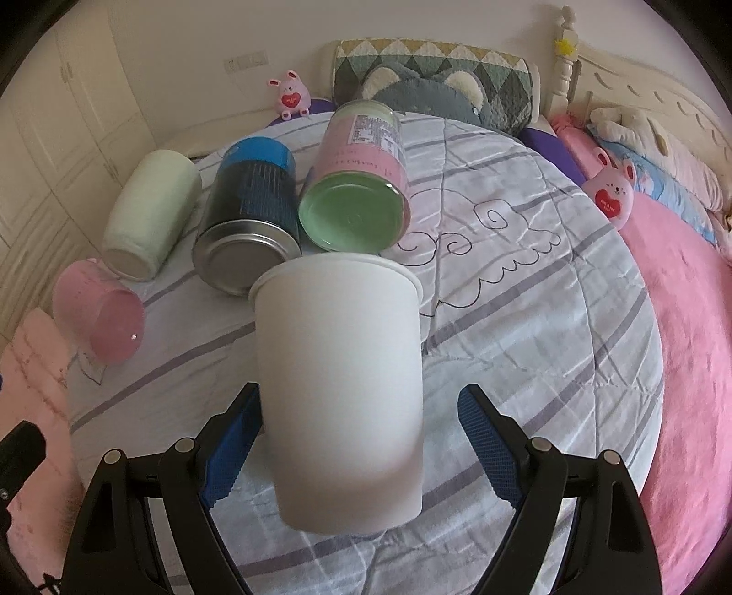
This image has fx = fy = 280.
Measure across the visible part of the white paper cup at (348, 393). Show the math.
Physical size ≈ 5.7 cm
Edge pixels: (260, 394), (422, 393)
Size in pixels = √((422 − 260)² + (394 − 393)²) = 162 px
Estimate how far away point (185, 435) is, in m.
0.126
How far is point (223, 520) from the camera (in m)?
0.102
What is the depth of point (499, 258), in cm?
17.0
